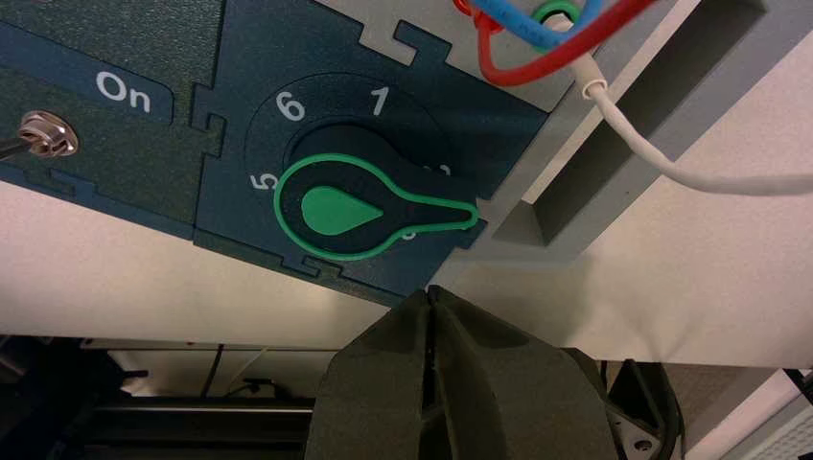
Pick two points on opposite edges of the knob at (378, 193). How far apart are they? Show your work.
True size ≈ 4.0 cm
Endpoints: (341, 260), (400, 157)
Size in pixels = sqrt((400 - 341)^2 + (260 - 157)^2) = 119 px
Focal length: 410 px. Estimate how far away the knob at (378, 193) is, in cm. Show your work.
Distance from the camera = focal length * true size / size in pixels = 410 * 4.0 / 119 = 13.8 cm
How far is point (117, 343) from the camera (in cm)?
44.9
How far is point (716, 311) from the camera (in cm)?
31.1
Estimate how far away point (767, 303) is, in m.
0.302
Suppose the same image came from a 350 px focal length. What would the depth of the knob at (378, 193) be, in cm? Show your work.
Distance from the camera = focal length * true size / size in pixels = 350 * 4.0 / 119 = 11.8 cm
